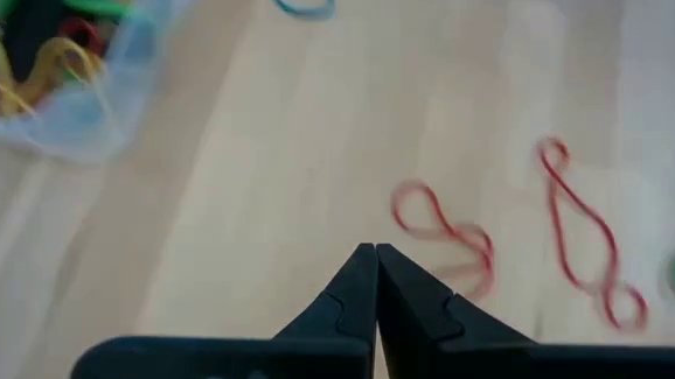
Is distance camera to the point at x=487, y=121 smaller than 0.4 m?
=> yep
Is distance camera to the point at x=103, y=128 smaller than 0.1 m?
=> nope
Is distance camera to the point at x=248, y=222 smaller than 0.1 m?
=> nope
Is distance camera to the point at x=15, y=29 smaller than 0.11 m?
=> nope
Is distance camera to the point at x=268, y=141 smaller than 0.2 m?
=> nope
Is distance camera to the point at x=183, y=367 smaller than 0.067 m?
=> yep
